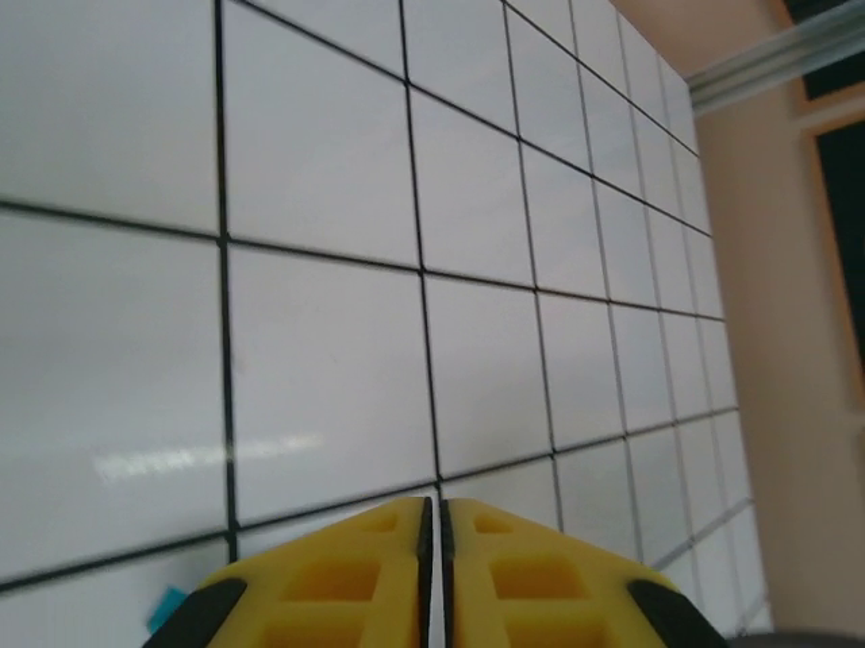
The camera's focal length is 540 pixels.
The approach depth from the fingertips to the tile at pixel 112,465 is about 5.1 cm.
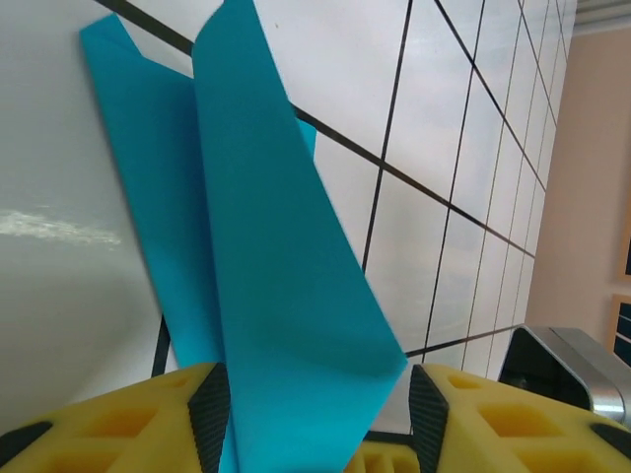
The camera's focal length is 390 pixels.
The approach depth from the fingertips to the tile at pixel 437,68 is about 17.5 cm.
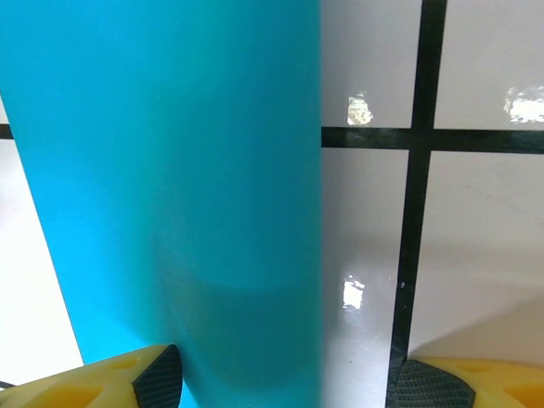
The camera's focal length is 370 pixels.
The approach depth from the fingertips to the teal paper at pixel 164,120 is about 0.5 cm.
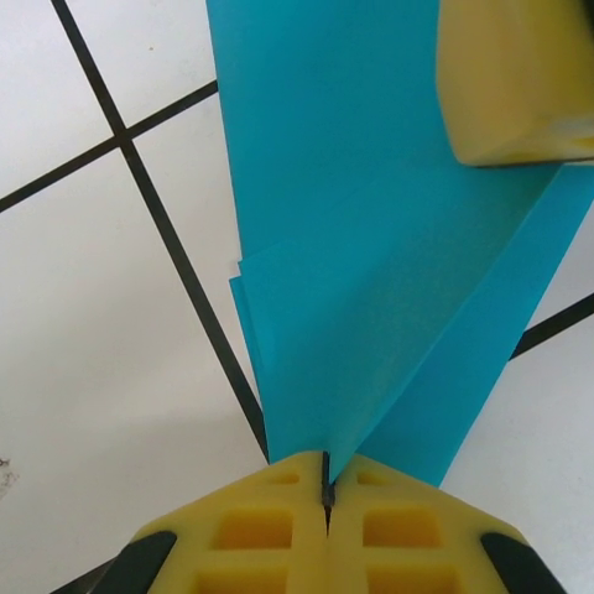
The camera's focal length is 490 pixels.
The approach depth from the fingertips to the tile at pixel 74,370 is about 3.2 cm.
